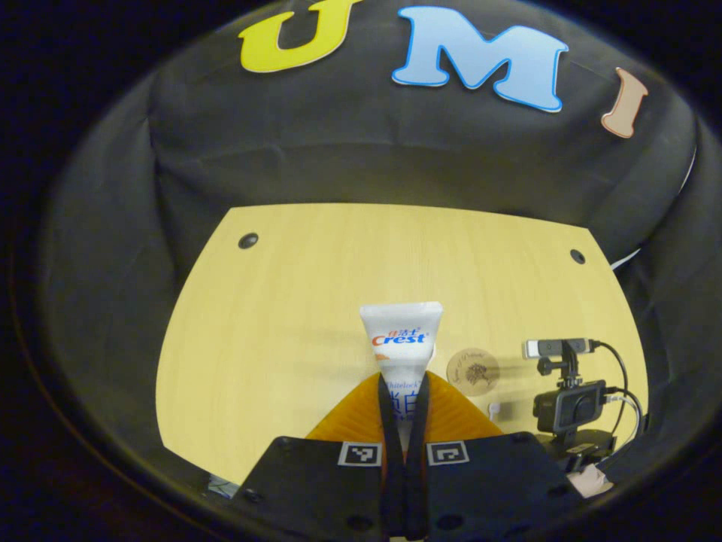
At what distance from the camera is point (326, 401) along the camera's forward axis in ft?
1.180

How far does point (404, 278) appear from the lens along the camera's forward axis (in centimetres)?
50.9

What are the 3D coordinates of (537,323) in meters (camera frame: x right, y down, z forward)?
(0.370, 0.128, 0.400)

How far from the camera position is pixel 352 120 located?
1.552 ft

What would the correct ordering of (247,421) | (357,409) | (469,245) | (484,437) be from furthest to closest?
(469,245)
(247,421)
(357,409)
(484,437)

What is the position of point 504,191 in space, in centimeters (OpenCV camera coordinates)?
(38.4, -25.4, 54.2)

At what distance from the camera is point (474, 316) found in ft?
1.423

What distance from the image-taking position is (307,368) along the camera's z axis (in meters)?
0.402

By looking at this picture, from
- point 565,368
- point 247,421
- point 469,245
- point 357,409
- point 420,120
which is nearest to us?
point 357,409

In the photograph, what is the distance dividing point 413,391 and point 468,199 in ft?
2.060

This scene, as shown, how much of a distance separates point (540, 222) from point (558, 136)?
1.123 ft

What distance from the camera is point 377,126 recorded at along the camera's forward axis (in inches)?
18.84

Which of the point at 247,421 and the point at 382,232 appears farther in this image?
the point at 382,232

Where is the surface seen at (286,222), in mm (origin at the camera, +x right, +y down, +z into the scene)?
(-218, -158, 665)

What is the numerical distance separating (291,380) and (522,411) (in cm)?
43.1

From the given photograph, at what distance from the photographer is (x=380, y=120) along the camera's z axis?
0.463 metres

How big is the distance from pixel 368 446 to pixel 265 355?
1.369 ft

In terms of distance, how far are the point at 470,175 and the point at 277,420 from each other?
2.474 feet

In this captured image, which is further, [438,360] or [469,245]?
[469,245]

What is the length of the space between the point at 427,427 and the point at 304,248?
0.556 meters

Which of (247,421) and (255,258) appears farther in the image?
(255,258)

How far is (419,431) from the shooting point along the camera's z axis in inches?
3.11

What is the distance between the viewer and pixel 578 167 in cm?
39.0
